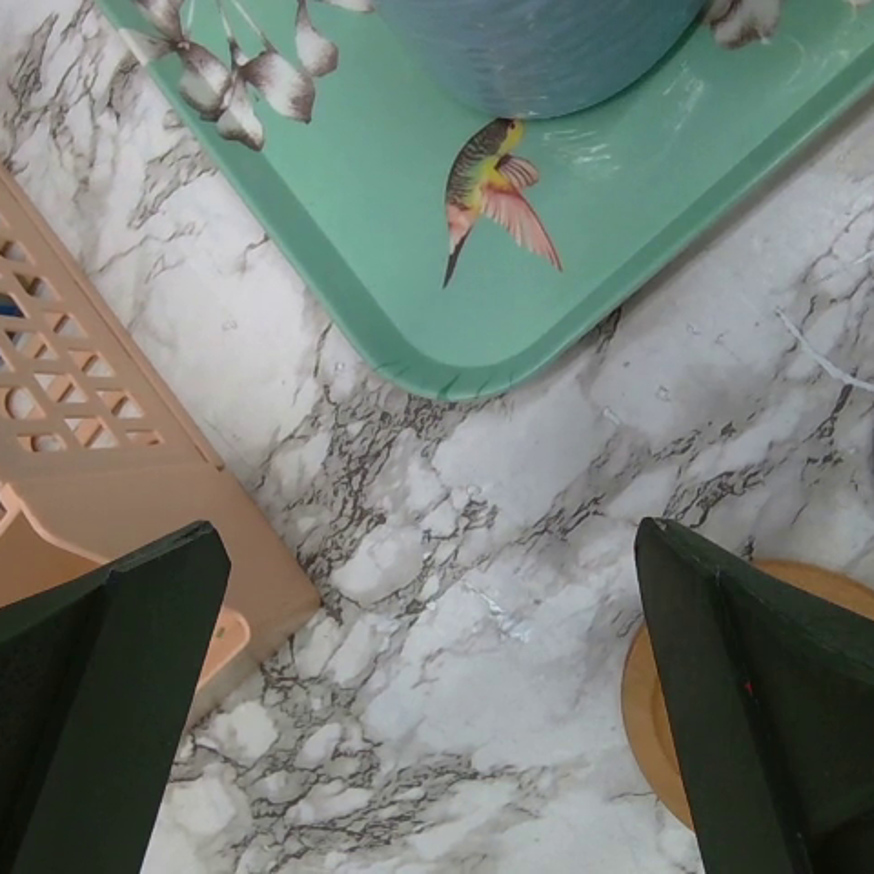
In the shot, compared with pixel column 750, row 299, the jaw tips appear lower.
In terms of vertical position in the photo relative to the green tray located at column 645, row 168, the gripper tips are further down.
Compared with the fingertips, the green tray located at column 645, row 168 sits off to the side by 62 mm right.
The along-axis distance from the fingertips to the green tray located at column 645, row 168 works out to 117 mm.
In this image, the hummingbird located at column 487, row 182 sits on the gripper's right.
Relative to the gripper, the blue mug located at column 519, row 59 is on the right.
